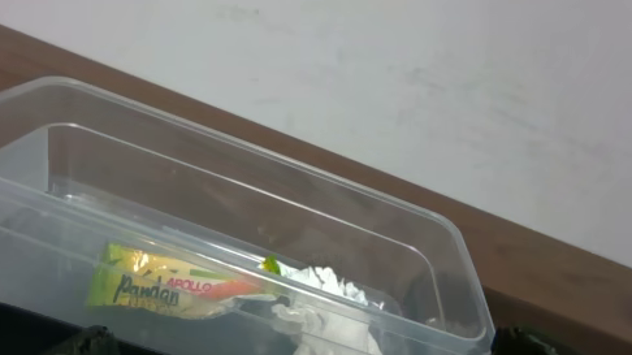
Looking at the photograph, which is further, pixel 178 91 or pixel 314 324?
pixel 178 91

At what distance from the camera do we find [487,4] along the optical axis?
53.2 cm

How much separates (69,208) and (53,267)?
51 millimetres

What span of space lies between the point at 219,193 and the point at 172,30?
0.351 meters

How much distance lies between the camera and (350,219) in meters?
0.331

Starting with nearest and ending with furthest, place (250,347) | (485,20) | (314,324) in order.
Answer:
(314,324)
(250,347)
(485,20)

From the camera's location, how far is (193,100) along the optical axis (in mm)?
613

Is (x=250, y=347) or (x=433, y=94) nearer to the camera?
(x=250, y=347)

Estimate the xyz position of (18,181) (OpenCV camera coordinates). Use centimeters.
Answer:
(-20.8, 0.3, 28.6)

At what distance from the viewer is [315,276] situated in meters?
0.331

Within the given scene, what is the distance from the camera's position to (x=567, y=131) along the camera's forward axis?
0.587 meters

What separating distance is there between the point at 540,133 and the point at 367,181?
0.809 ft

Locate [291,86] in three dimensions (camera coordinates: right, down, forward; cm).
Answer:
(-3.5, -12.7, 60.0)

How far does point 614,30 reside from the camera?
0.530 meters

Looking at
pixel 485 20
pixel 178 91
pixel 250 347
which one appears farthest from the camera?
pixel 178 91

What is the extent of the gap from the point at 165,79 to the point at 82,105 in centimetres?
32.6

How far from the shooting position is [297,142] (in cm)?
62.1

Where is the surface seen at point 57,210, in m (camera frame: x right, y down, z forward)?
(-0.121, 0.015, 0.191)

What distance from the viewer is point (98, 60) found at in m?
0.615

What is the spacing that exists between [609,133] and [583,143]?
33mm

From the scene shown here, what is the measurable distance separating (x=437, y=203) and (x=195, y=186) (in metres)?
0.387

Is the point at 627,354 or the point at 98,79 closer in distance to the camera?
the point at 627,354

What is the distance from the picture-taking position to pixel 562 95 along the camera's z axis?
0.568 metres
